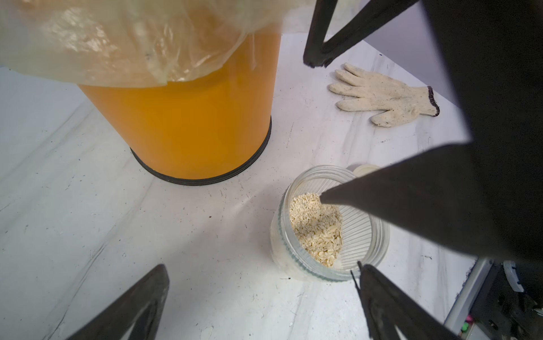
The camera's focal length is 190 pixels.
Would moving the gripper ahead by 9.3 inches carry its fingertips past the orange bin at [195, 128]? Format: JSON
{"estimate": true}
Which is positioned closer to the gripper's fingertips, the cream work glove or the thin plastic bag at [100, 43]? Format: JSON
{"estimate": "thin plastic bag"}
Could you check if the orange bin at [195, 128] is to the left or right of the cream work glove in this image? Format: JSON
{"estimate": "left"}
